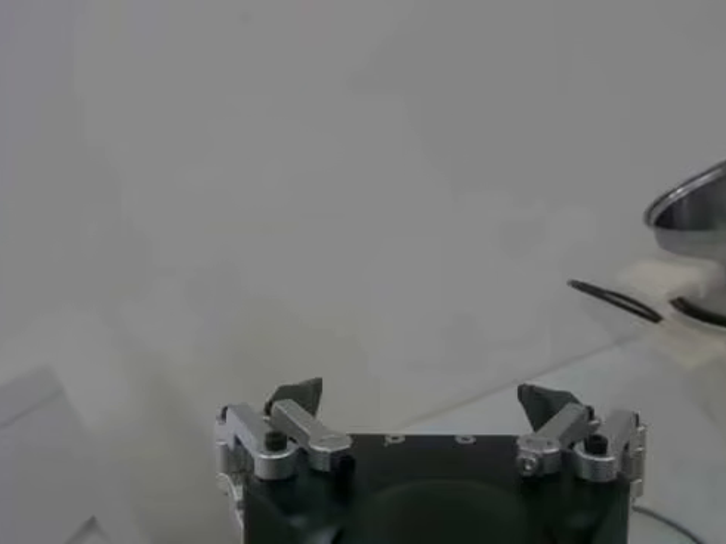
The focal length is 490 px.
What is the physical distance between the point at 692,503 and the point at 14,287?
873 millimetres

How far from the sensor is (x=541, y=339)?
26.86 inches

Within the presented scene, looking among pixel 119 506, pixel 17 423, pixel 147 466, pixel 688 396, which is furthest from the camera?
pixel 147 466

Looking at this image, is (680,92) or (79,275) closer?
(680,92)

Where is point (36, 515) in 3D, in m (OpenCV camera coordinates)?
(-0.364, 0.271, 0.563)

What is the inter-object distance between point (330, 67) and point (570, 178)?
0.345m

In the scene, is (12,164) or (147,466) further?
(147,466)

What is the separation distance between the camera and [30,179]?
69.6 cm

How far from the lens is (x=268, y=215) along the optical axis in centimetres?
67.6

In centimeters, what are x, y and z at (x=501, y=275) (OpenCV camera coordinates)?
(19.4, 0.5, 66.6)

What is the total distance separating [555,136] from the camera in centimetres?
61.9

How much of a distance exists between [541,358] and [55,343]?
2.357 feet

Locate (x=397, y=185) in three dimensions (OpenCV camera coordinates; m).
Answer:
(0.046, -0.115, 0.651)

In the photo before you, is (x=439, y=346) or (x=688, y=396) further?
(x=439, y=346)

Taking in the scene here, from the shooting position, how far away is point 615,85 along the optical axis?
59.8 cm

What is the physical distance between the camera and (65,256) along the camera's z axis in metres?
0.716

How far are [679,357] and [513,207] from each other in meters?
0.324

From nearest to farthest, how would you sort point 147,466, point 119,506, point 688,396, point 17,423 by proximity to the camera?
point 688,396
point 17,423
point 119,506
point 147,466

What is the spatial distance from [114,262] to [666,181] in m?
0.768

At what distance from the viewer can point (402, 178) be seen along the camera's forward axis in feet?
2.127

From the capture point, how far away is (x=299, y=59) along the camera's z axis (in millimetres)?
628

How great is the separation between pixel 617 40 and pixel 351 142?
0.359 meters

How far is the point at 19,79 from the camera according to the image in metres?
0.667
